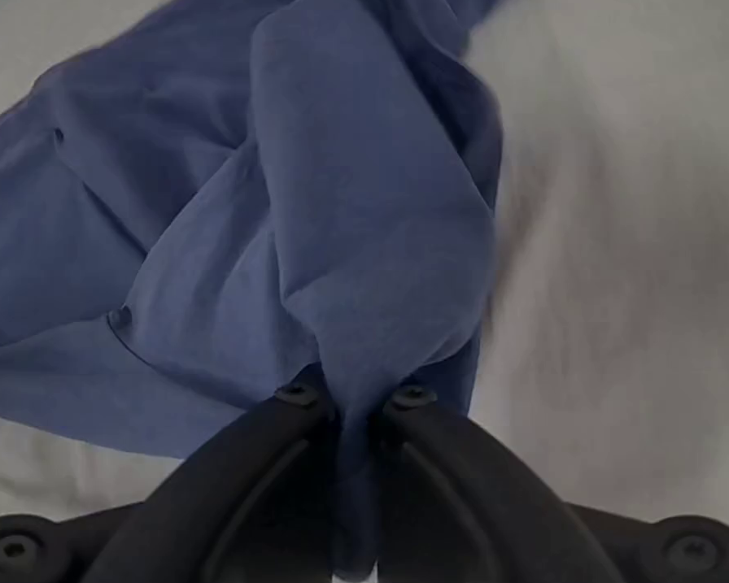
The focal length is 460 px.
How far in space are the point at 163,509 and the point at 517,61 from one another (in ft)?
0.701

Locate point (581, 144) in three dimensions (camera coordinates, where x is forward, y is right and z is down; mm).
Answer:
(169, 90, -56)

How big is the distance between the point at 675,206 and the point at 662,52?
0.077 m

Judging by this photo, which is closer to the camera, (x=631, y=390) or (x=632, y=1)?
(x=631, y=390)

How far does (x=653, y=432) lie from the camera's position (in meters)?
0.137

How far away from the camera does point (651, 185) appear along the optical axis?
155mm

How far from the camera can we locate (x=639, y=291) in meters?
0.150

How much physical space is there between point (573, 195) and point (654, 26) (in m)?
0.100

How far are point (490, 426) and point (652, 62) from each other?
168 millimetres

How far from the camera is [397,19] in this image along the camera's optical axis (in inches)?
6.94

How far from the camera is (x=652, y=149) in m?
0.157

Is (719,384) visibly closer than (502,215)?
Yes

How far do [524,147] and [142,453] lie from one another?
0.223 meters

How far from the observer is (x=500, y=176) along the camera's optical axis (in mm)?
180

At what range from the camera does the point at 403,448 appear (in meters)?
0.086

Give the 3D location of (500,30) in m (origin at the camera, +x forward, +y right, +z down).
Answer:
(0.196, 0.070, -0.125)

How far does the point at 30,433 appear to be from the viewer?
237mm

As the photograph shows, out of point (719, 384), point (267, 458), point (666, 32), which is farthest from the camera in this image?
point (666, 32)

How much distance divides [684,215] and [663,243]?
0.047 feet

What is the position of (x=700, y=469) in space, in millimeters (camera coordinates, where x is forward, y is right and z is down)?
(127, 111, 69)

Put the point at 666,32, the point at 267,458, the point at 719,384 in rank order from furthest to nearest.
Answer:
1. the point at 666,32
2. the point at 719,384
3. the point at 267,458

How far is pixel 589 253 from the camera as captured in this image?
16.0 centimetres

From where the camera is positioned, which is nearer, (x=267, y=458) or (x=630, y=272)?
(x=267, y=458)
